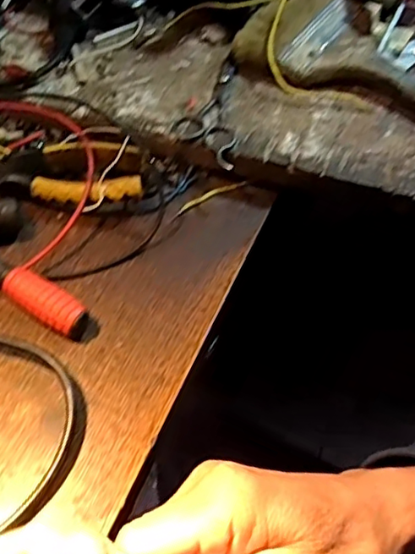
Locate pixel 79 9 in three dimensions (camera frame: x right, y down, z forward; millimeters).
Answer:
(-112, -232, 506)

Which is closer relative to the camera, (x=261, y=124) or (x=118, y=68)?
(x=261, y=124)

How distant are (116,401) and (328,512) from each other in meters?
0.14

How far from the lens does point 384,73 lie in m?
0.45

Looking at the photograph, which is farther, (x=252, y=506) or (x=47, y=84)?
(x=47, y=84)

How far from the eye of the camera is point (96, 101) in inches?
18.23

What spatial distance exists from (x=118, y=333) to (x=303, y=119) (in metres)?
0.22

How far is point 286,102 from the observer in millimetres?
456

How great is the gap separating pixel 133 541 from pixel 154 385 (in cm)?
11.9

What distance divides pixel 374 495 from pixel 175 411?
402 millimetres

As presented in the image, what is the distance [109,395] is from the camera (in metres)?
0.34

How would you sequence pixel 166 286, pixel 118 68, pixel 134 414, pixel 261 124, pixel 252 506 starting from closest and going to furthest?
pixel 252 506 < pixel 134 414 < pixel 166 286 < pixel 261 124 < pixel 118 68

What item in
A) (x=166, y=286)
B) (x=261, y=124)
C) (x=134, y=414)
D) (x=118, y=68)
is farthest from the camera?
(x=118, y=68)

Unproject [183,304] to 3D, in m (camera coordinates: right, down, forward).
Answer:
(-0.016, 0.018, 0.380)

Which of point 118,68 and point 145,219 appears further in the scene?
point 118,68

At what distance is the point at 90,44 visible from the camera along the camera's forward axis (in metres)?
0.50

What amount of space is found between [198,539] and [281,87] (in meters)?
0.35

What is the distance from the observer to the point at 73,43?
19.49 inches

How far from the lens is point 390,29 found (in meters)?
0.50

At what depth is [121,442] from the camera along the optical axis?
0.32 m

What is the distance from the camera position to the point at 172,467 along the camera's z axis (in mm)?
630

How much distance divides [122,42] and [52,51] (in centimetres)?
6.0

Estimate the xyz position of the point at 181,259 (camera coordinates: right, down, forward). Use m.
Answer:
(-0.019, -0.012, 0.403)
